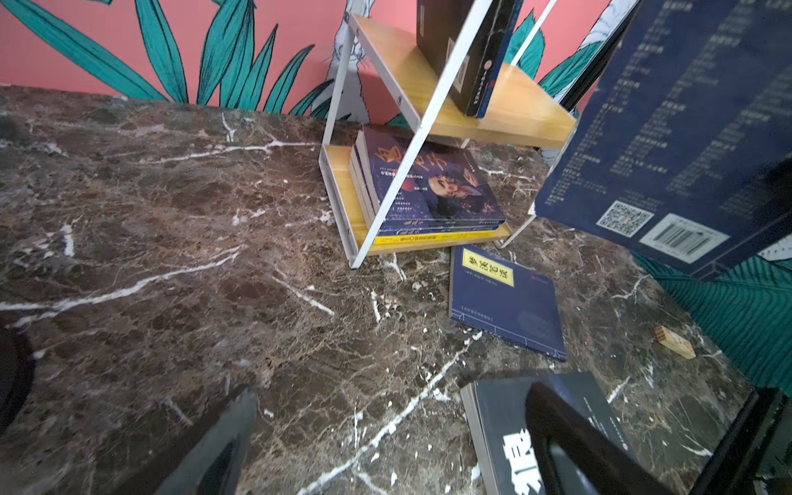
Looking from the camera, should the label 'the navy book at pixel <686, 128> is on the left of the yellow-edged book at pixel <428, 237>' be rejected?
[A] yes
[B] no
A

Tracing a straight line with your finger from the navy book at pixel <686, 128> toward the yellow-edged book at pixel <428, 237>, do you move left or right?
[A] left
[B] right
A

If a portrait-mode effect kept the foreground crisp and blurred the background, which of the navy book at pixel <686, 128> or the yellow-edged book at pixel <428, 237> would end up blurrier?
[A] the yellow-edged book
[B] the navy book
A

